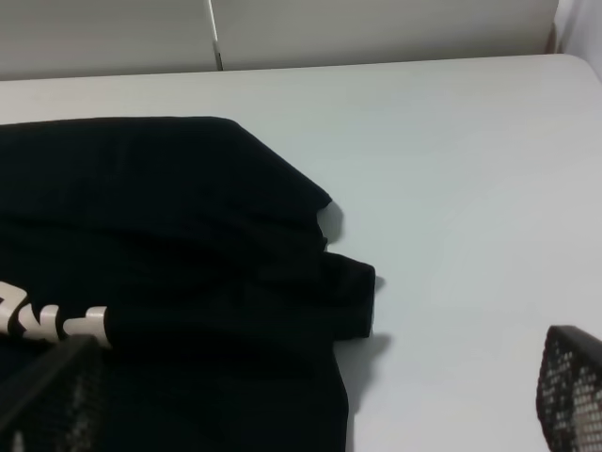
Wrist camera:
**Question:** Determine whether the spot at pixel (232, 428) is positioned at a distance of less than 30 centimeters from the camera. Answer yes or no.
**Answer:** no

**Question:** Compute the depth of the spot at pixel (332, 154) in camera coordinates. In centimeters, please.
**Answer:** 57 centimeters

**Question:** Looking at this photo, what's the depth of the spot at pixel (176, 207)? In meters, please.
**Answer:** 0.50 meters

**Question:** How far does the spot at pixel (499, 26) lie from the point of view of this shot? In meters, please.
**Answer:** 0.67 meters

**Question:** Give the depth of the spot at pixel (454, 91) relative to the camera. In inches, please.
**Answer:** 25 inches

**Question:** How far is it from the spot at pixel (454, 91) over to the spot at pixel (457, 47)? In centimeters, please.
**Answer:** 10 centimeters

